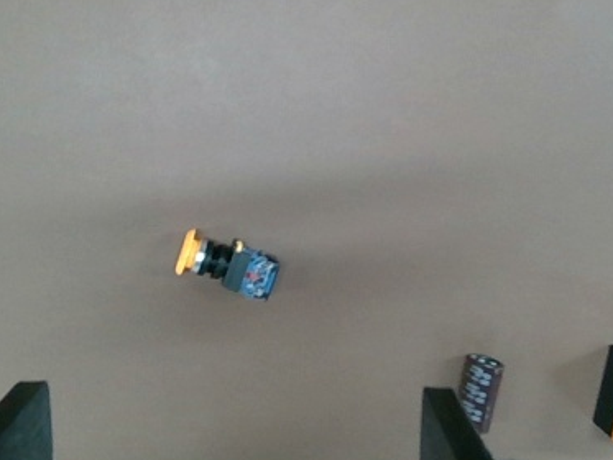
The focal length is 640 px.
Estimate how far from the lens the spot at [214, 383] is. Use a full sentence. The distance from the camera to the spot at [214, 383] comes out to 56.2 cm.
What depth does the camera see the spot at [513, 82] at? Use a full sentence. The distance between the lens and the spot at [513, 82] is 54.0 cm.
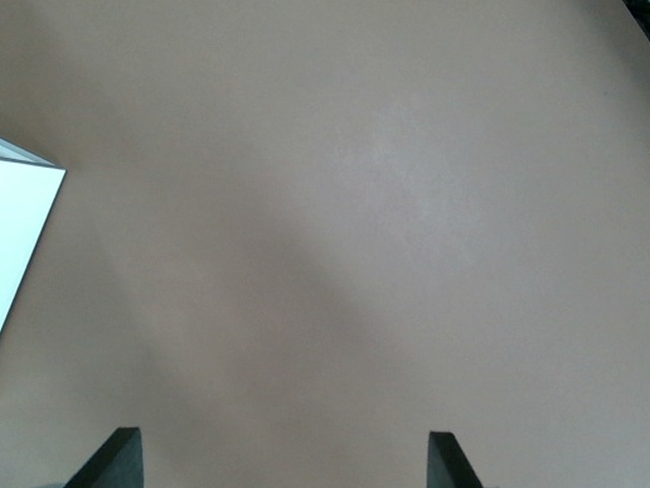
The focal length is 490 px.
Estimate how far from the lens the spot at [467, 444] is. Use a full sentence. The distance from the camera to the spot at [467, 444] comes out to 56.5 cm.
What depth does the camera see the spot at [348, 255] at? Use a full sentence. The distance between the lens and the spot at [348, 255] is 56.0 cm.
